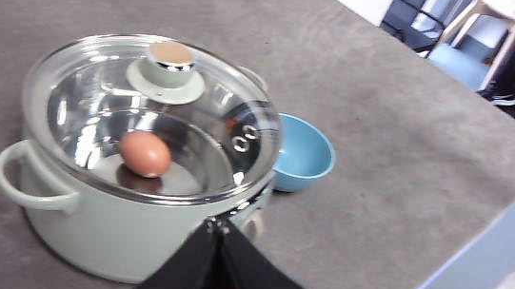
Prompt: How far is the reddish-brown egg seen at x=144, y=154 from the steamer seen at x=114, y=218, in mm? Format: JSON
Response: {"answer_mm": 108}

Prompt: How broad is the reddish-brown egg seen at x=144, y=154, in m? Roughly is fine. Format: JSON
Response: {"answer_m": 0.06}

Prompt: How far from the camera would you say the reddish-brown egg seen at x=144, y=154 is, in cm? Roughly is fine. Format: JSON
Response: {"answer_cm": 43}

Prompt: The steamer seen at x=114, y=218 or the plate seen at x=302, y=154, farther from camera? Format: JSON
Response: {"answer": "plate"}

